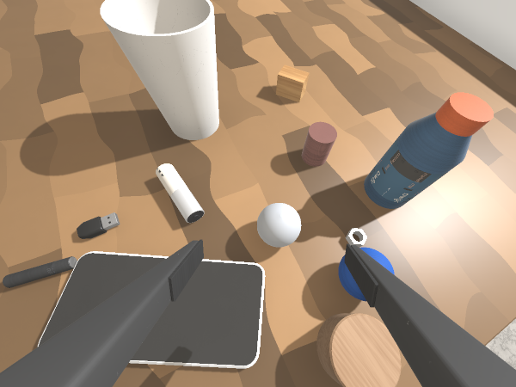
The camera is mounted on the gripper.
fingertip plane to the battery at (180, 193) = 4 inches
axial distance tip to the cylinder at (318, 144) = 5 inches
fingertip aim correction toward the battery at (180, 193) = left: 4 inches, up: 0 inches
the USB stick left-right relation to gripper = left
the USB stick depth along approach from the jaw tips = 3 inches
fingertip-to-nut lateral offset = right: 3 inches
